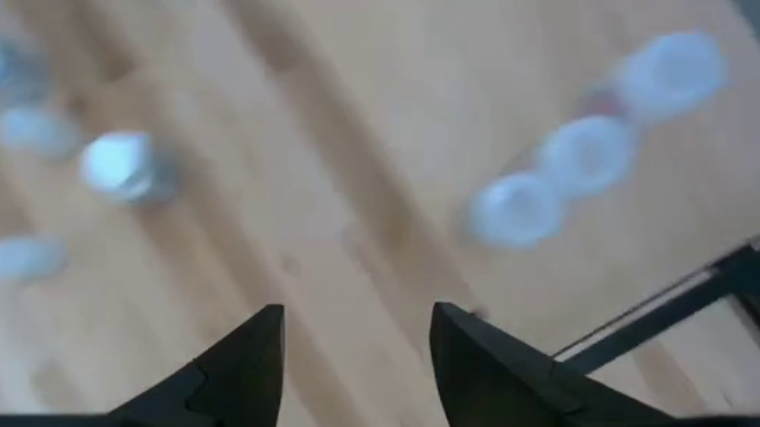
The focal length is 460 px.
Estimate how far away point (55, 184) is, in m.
0.43
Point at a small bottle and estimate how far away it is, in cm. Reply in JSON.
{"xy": [126, 170], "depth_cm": 34.1}
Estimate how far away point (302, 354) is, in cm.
41.1
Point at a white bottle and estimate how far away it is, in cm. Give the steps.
Location: (588, 153)
Edges: (545, 177), (635, 132)
Apparent size = √((635 - 545)² + (177 - 132)²) = 101 px
Physical size ≈ 8.1 cm
Distance from the camera = focal length × physical size / apparent size = 460 × 8.1 / 101 = 36.9 cm
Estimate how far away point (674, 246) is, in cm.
37.7
